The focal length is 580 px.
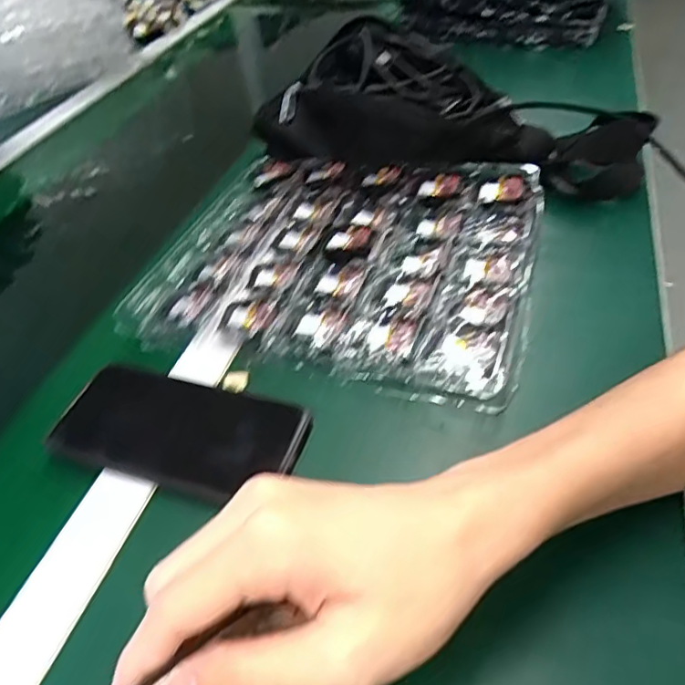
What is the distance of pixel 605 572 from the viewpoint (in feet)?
0.952

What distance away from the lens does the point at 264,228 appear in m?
0.524

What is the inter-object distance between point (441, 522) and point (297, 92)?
516 millimetres

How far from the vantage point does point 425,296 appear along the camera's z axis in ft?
1.429

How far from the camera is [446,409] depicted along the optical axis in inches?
15.04

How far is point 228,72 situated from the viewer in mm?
1330

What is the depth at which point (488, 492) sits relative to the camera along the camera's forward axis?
0.246 m

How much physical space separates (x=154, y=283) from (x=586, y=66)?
2.461 feet

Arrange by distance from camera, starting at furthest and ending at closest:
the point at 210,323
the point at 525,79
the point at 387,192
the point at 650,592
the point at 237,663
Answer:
the point at 525,79, the point at 387,192, the point at 210,323, the point at 650,592, the point at 237,663

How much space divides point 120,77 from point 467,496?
34.37 inches

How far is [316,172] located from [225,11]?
3.010 ft

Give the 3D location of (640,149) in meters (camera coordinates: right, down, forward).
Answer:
(0.264, -0.171, 0.515)

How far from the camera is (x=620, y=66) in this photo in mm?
877

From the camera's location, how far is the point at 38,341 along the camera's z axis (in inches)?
33.22

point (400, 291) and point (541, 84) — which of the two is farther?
point (541, 84)

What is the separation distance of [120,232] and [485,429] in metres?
0.832

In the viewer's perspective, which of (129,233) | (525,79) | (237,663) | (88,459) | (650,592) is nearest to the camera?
(237,663)

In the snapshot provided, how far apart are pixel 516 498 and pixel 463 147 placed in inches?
15.63

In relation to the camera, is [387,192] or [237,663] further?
[387,192]

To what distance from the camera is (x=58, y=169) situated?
914mm

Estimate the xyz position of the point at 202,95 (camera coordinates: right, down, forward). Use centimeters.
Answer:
(-31.1, -54.7, 128.6)

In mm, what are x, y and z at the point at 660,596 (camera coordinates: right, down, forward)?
(156, 125, 284)
